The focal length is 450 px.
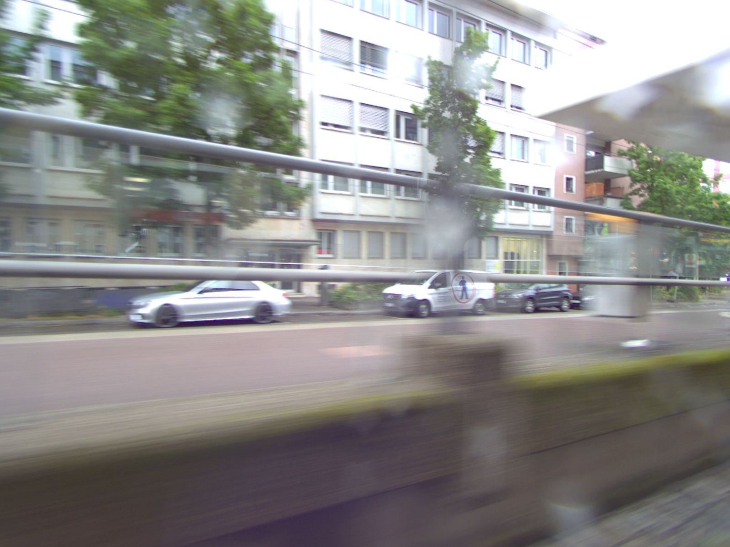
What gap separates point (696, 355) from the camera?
308 centimetres

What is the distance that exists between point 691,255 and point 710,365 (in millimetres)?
47901

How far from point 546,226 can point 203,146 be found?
32892 millimetres

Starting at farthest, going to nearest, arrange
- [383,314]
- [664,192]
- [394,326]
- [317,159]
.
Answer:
[664,192] → [394,326] → [383,314] → [317,159]

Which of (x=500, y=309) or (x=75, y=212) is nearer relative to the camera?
(x=75, y=212)

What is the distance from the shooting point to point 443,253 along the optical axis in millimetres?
2129

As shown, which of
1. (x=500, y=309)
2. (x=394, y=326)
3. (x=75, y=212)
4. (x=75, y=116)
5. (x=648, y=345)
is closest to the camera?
(x=75, y=116)

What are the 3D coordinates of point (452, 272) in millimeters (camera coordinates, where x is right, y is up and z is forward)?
(412, 3, 2147)

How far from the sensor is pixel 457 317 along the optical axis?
2.20 meters

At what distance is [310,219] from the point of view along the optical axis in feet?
74.3

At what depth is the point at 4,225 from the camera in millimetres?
1284

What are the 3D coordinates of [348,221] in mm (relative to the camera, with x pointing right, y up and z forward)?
(-911, 2646, 23787)

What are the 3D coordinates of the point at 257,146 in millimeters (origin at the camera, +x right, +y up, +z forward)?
(-401, 451, 1673)

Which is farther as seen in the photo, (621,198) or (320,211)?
(621,198)

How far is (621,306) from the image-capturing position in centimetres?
314

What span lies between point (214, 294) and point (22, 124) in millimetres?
12435

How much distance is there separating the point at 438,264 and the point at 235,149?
1.02m

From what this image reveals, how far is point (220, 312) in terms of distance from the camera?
43.4 ft

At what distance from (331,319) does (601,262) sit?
222 cm

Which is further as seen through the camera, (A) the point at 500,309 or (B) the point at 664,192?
(B) the point at 664,192

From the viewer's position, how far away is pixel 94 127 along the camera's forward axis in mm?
1401

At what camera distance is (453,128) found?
218 centimetres

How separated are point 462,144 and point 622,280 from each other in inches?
70.7
